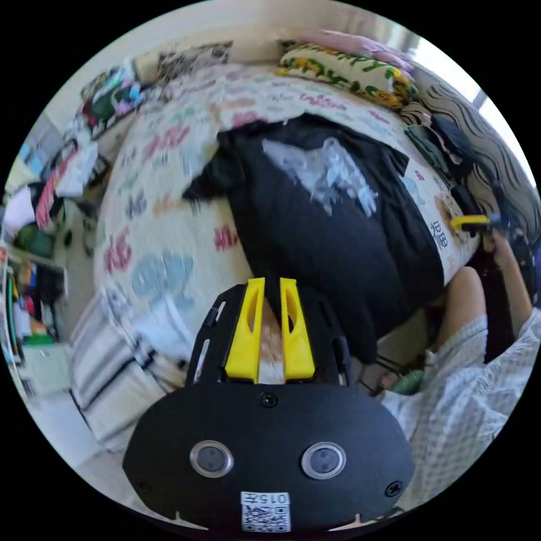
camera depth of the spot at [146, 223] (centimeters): 35
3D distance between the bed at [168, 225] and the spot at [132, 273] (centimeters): 16
